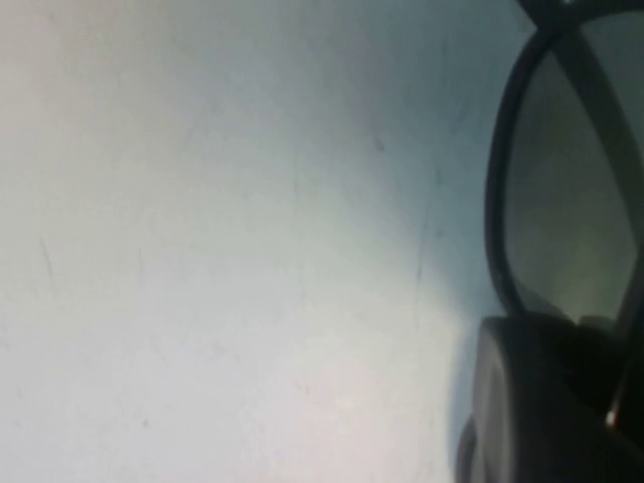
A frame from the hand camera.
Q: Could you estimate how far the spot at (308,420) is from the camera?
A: 15.0 cm.
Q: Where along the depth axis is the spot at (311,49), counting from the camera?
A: 12.7 cm.
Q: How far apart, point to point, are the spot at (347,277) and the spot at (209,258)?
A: 3.2 cm.
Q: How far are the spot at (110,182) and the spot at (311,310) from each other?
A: 5.3 cm.
